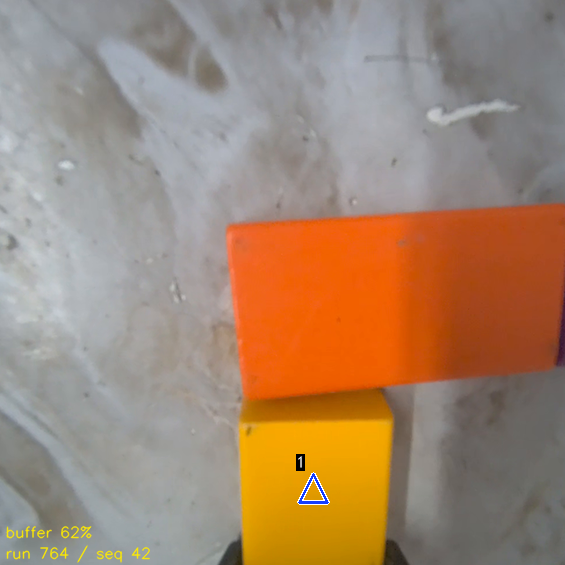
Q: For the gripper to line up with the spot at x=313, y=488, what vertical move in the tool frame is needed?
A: 3 centimetres up.
